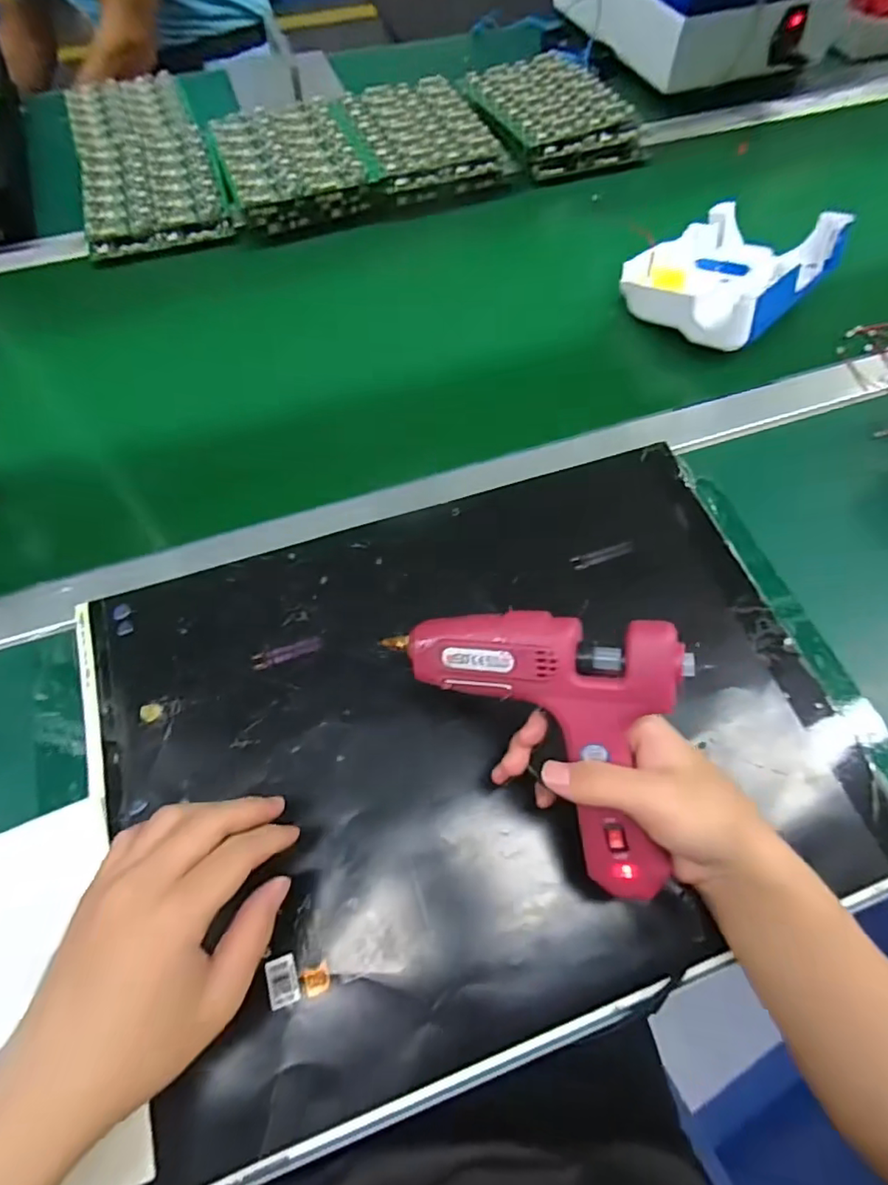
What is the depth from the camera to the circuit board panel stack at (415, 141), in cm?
69.0
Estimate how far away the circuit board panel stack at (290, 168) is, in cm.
66.1
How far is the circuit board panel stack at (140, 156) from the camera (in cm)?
69.1
